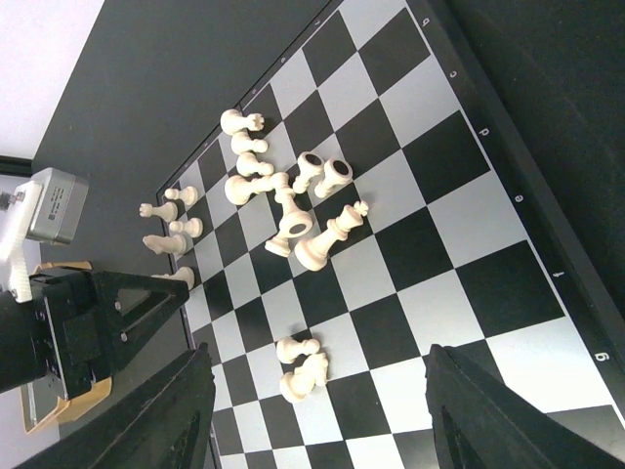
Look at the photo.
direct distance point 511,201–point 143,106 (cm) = 39
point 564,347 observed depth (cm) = 14
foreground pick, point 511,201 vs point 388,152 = point 511,201
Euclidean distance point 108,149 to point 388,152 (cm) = 42
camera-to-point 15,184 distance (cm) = 78
